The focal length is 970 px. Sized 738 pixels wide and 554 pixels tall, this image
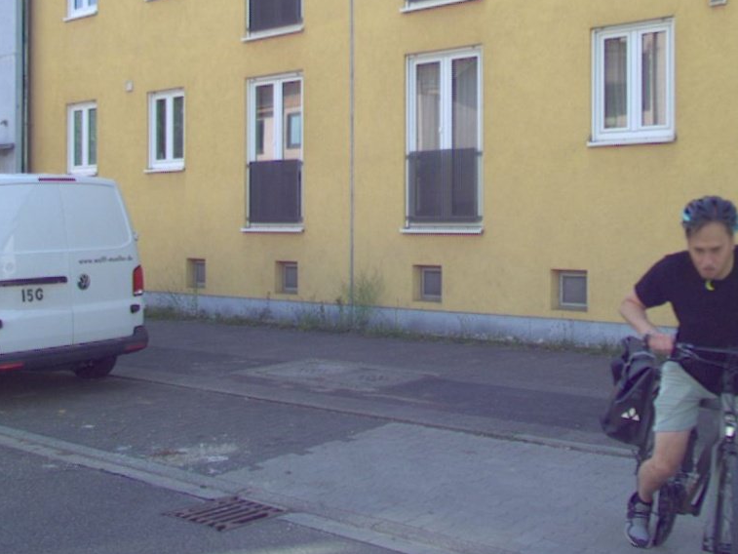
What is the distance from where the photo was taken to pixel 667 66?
33.8 feet

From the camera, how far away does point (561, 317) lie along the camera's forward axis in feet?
36.7

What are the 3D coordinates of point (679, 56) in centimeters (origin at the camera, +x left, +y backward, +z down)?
(-323, -1011, -224)

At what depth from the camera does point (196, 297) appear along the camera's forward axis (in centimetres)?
1472

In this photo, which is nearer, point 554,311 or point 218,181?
point 554,311

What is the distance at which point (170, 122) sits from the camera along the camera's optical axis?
51.2 feet

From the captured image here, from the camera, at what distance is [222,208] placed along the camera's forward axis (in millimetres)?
14715

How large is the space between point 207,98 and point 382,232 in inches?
159

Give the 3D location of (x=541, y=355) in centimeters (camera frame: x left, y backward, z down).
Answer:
(-178, -1021, 79)

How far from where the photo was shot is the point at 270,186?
46.0 feet

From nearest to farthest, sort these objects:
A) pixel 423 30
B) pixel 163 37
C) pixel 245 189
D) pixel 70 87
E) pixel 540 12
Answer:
pixel 540 12 < pixel 423 30 < pixel 245 189 < pixel 163 37 < pixel 70 87

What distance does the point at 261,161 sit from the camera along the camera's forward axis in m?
14.5

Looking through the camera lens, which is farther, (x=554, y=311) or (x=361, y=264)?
(x=361, y=264)

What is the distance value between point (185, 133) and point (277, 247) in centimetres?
264

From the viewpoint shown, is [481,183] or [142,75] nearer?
[481,183]

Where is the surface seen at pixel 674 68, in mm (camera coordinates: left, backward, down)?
(-3210, -10220, -2130)

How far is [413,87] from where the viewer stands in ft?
40.9

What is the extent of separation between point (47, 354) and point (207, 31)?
791 cm

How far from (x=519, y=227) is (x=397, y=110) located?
2323 millimetres

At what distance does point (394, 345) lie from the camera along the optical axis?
11.4 metres

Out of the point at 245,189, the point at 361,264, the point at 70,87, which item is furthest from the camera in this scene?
the point at 70,87

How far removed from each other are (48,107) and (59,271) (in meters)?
10.4

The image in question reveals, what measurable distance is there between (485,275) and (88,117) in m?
8.81
